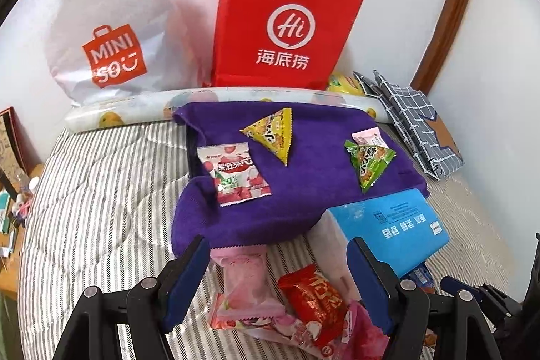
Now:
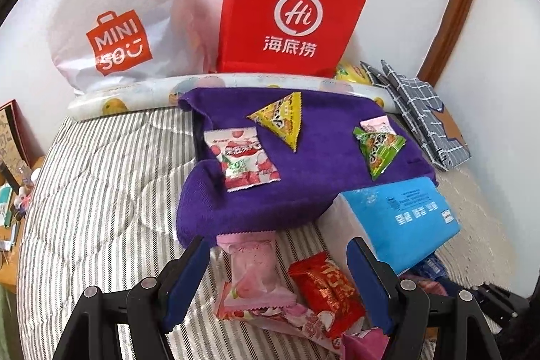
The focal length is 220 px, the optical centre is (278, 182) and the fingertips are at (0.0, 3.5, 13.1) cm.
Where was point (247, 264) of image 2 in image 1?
[238, 277]
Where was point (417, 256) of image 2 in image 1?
[404, 268]
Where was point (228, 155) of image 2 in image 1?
[220, 170]
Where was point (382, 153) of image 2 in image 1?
[372, 166]
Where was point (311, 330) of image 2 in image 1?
[299, 339]
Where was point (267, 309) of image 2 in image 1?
[258, 319]
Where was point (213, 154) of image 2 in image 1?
[206, 170]
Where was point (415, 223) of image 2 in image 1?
[402, 236]
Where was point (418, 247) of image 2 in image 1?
[405, 260]
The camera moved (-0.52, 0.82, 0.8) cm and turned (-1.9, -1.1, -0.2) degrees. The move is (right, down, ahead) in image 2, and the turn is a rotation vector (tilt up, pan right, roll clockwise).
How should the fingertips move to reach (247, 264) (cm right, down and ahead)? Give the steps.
Match in image 1: (238, 277)
Lens distortion: small
With the camera's turn undone = (238, 277) rotated by (1.9, 1.1, 0.2) degrees = (243, 268)
Disparity in x = 243 − 247 = -4 px, too small to triangulate
Depth by eye ≈ 15.2 cm
Right of the camera ≈ -2.3 cm
Down from the camera ≈ 6.0 cm
From the fingertips = (right, down, depth) − fingertips = (-2.3, 6.0, 15.2) − (0.0, 3.5, 13.1) = (-2.3, 2.5, 2.1) cm
Would the fingertips close on that exact spot? no
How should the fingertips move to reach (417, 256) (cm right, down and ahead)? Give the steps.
Match in image 1: (404, 268)
Lens distortion: too large to triangulate
Depth by eye ≈ 15.3 cm
Right of the camera ≈ 11.8 cm
Down from the camera ≈ 6.4 cm
From the fingertips = (right, down, depth) − fingertips = (11.8, 6.4, 15.3) − (0.0, 3.5, 13.1) = (11.8, 2.9, 2.2) cm
Would the fingertips close on that exact spot? no
